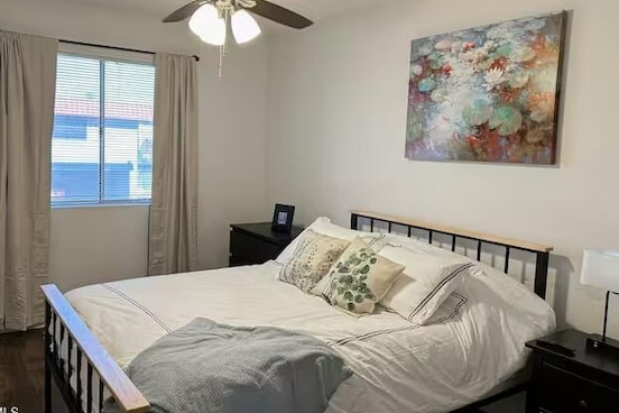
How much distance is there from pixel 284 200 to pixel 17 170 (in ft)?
7.17

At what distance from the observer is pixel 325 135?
4275 millimetres

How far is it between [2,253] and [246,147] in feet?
7.23

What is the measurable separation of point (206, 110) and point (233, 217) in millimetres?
1021

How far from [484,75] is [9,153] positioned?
3.25m

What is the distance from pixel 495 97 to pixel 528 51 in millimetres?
291

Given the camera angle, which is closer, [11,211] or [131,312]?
[131,312]

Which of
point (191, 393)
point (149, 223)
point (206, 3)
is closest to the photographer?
point (191, 393)

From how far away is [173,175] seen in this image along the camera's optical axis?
173 inches

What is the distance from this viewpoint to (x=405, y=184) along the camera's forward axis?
3.58 metres

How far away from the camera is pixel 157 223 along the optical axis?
173 inches

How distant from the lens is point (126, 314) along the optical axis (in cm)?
240

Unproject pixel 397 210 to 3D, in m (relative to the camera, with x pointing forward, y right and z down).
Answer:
(3.65, 0.61, 0.03)

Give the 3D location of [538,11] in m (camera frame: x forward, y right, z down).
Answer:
(2.78, 1.21, -1.03)

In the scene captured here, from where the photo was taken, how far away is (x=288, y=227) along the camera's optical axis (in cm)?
433

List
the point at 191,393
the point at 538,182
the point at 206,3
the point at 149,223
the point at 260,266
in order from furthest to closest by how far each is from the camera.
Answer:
the point at 149,223, the point at 260,266, the point at 538,182, the point at 206,3, the point at 191,393

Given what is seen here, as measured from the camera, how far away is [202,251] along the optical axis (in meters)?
4.77

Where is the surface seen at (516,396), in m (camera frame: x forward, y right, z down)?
(2.89, 1.11, 1.02)

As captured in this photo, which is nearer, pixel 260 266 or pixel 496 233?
pixel 496 233

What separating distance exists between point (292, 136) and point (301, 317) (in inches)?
96.5

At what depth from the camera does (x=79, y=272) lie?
4.18 meters

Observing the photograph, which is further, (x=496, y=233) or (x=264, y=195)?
(x=264, y=195)

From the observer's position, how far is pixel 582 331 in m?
2.66
